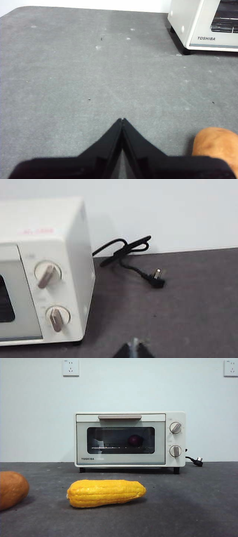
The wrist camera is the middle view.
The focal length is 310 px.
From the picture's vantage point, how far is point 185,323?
0.563 meters

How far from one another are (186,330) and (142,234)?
1.091ft

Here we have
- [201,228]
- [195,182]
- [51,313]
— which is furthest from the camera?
[201,228]

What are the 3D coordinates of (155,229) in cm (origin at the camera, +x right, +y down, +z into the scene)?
(9.3, -9.7, 80.3)

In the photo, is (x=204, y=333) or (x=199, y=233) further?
(x=199, y=233)

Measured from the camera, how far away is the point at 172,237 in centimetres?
81.3

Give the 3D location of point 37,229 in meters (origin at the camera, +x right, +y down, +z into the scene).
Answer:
(-0.114, -0.054, 0.454)

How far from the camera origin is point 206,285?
2.201 feet

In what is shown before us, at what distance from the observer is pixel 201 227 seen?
0.799 meters

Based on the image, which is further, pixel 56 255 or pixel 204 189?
pixel 204 189

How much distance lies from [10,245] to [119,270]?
36.9 cm

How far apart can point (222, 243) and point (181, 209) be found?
146 mm

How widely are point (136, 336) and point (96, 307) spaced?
12.3 centimetres

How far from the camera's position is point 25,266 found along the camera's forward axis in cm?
44.2

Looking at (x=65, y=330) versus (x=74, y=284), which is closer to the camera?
(x=74, y=284)

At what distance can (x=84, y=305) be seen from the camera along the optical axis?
529 mm

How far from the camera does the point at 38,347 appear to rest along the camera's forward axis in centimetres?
53.8

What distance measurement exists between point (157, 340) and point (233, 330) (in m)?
0.133

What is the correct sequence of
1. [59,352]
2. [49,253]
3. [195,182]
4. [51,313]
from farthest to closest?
[195,182] → [59,352] → [51,313] → [49,253]

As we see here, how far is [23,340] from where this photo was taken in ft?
1.661

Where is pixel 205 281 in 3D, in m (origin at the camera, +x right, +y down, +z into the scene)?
(0.191, 0.028, 0.689)

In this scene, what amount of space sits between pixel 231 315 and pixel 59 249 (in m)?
0.341

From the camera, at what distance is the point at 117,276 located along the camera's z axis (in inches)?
29.03
